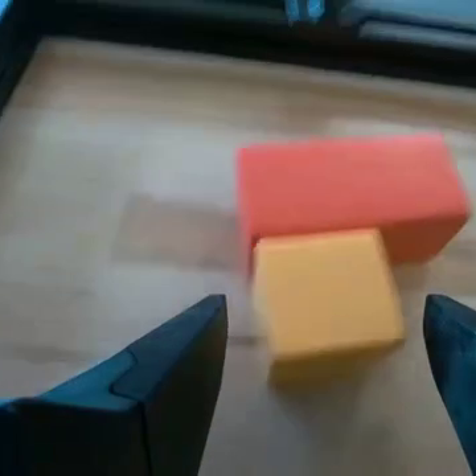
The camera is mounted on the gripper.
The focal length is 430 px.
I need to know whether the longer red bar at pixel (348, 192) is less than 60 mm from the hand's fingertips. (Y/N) Y.
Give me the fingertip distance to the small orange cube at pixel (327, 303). About 1.0 cm.
